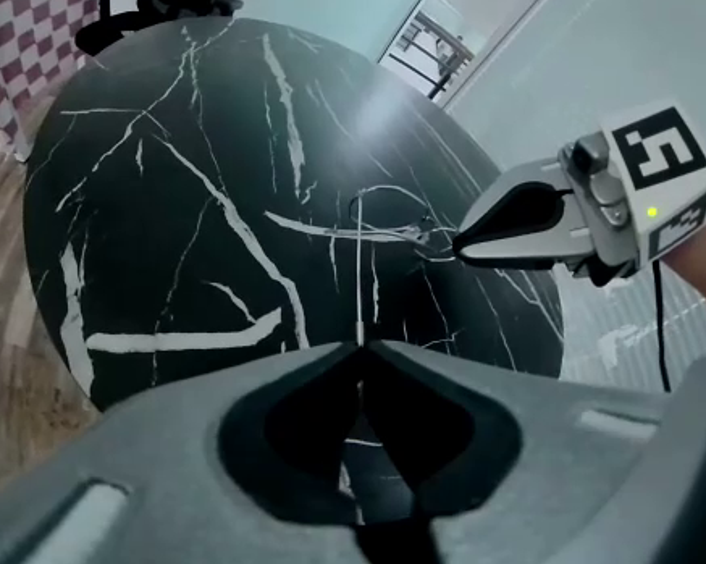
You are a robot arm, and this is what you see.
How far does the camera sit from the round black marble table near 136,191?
12.2 centimeters
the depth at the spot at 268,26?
30.6 centimeters
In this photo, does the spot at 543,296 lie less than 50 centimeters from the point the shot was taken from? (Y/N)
Y
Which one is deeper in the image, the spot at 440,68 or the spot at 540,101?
The spot at 440,68
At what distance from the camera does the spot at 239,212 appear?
15.6 centimeters
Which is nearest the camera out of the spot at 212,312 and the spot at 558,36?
The spot at 212,312
